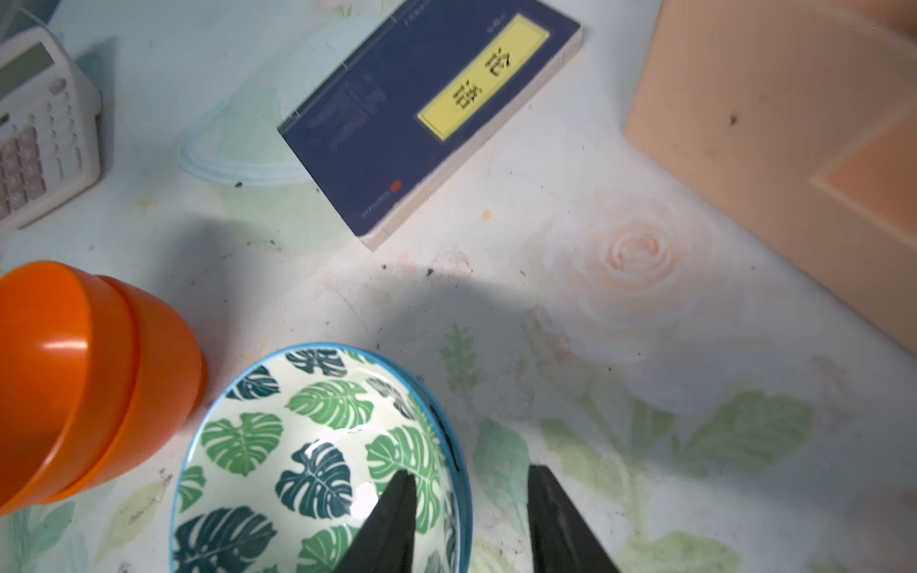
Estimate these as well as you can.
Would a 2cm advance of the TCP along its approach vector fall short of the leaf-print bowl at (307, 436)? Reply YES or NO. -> YES
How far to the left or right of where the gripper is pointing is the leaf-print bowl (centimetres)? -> left: 7.9
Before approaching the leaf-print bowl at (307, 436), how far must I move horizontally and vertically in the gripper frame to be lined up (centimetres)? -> left: 7.9 / down: 4.4
